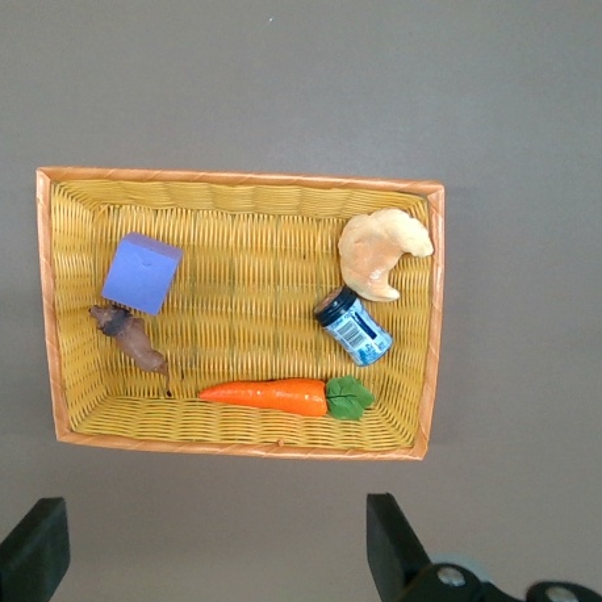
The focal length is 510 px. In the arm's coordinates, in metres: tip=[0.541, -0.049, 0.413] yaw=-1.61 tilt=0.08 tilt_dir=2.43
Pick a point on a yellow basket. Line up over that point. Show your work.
Yellow basket: pixel (256, 235)
Going straight down, the gripper lands at: (257, 306)
Offset right in the picture ≈ 0.000 m
Offset up in the picture ≈ 0.077 m
Picture right, in the arm's axes = (cos(yaw), sin(yaw)) = (cos(-1.61), sin(-1.61)) = (-0.039, -0.999)
Picture up, in the arm's axes = (-sin(yaw), cos(yaw)) = (0.999, -0.039)
Move = offset right × picture right + offset up × picture up = 0.000 × (-0.039, -0.999) + 0.077 × (0.999, -0.039) = (0.077, -0.003) m
New position = tip + move = (0.541, -0.049) + (0.077, -0.003) = (0.618, -0.052) m
Length of the move = √(0.077² + (-0.003)²) = 0.077 m
Lined up before moving (within 0.02 m)? 0.077 ≥ 0.02, so no
